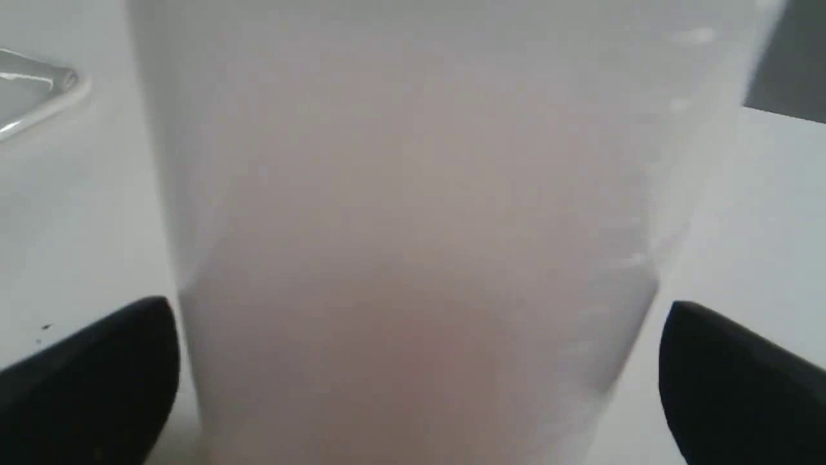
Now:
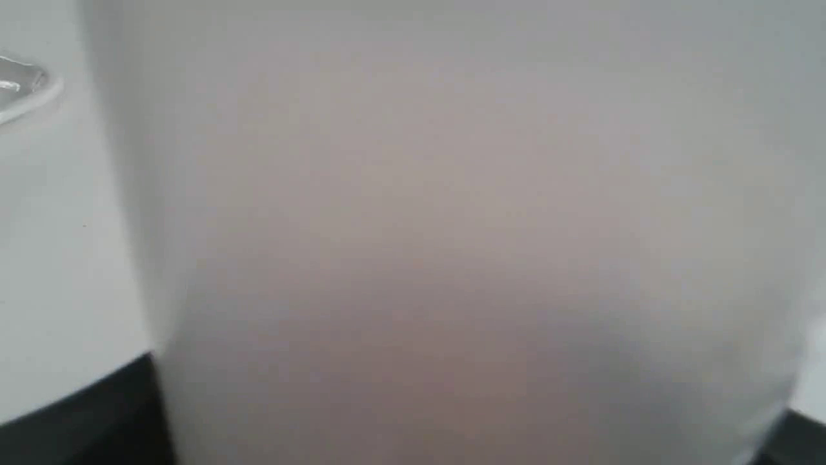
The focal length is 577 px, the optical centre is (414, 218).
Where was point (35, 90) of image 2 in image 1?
[67, 89]
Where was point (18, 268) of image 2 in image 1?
[63, 253]
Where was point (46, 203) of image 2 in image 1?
[83, 195]
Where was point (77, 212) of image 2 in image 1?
[112, 204]
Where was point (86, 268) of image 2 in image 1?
[124, 254]
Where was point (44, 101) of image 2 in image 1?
[75, 100]
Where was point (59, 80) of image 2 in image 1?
[88, 80]
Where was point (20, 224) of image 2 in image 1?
[62, 214]
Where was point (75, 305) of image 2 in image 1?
[116, 287]
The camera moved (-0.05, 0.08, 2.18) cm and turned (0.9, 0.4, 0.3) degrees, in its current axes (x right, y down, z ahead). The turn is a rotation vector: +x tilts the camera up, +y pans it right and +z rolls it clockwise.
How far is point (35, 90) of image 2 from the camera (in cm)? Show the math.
In image 1: (67, 89)
Lens distortion: small
With the camera's turn undone = (67, 89) rotated by (-0.9, -0.4, -0.3) degrees = (62, 100)
Disparity in x = 62 - 35 = 27 px
Pixels from centre = 62 - 414 = -352 px
Depth = (focal length · move right - pixels from centre · move ahead) / disparity = (577 · (-0.05) - (-352) · 2.18) / 27 = (-28.85 - (-767.36)) / 27 = 738.51 / 27 = 27.4 cm
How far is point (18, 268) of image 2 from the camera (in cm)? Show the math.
In image 1: (63, 253)
Lens distortion: small
With the camera's turn undone = (63, 253) rotated by (-0.9, -0.4, -0.3) degrees = (57, 264)
Disparity in x = 57 - 18 = 39 px
Pixels from centre = 57 - 414 = -357 px
Depth = (focal length · move right - pixels from centre · move ahead) / disparity = (577 · (-0.05) - (-357) · 2.18) / 39 = (-28.85 - (-778.26)) / 39 = 749.41 / 39 = 19.2 cm
